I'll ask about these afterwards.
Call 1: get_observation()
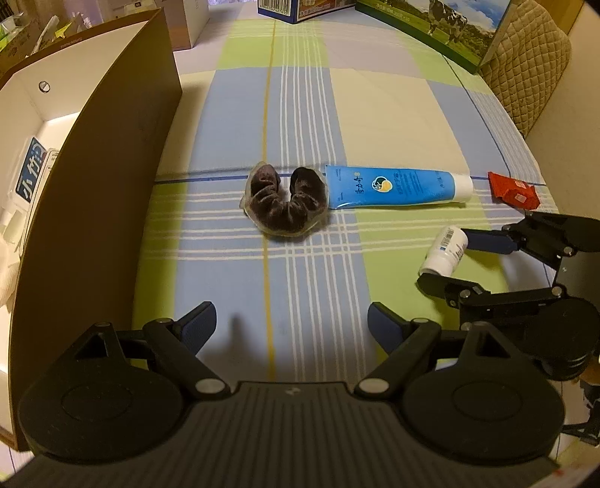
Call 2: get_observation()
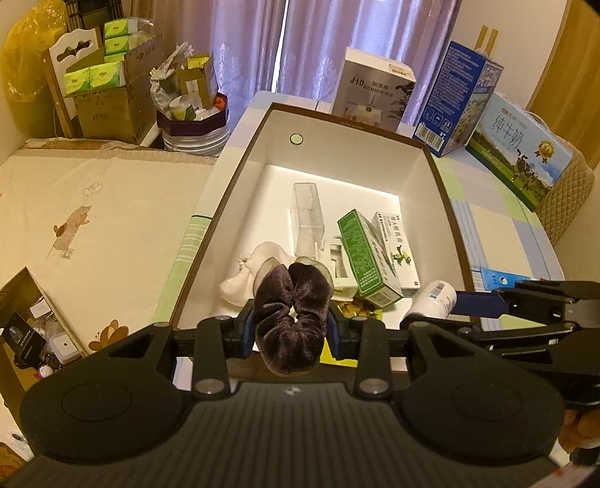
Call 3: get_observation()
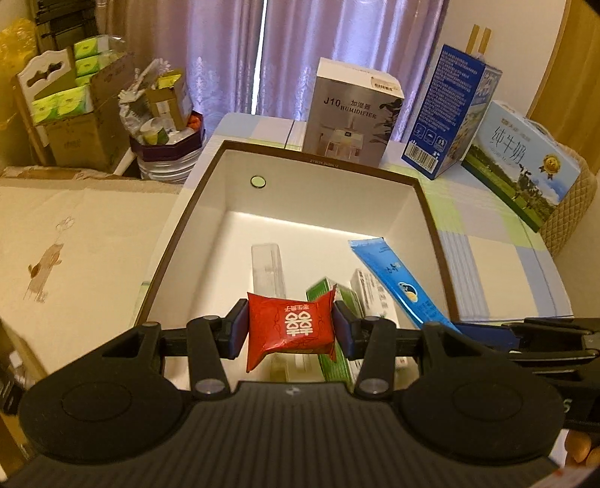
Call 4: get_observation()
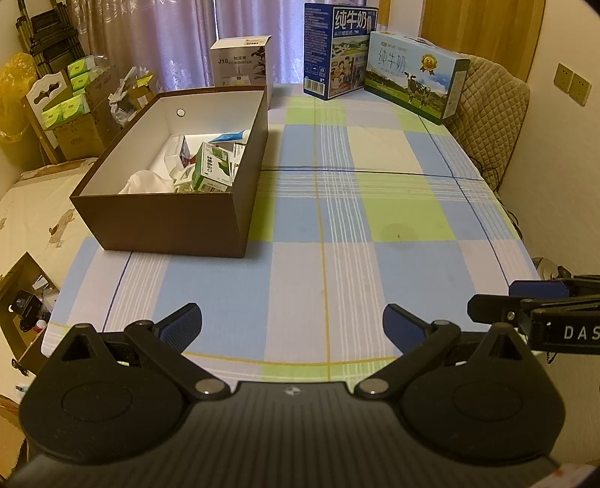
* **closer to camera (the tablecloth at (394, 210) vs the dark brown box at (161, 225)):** the dark brown box
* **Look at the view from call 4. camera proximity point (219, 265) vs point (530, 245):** point (219, 265)
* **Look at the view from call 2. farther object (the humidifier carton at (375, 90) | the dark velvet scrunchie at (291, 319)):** the humidifier carton
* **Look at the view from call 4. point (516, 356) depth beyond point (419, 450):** 2.4 centimetres
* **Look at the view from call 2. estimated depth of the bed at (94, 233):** 63.2 centimetres
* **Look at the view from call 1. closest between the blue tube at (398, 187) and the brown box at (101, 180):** the brown box
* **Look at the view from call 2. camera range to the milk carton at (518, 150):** 52.3 centimetres
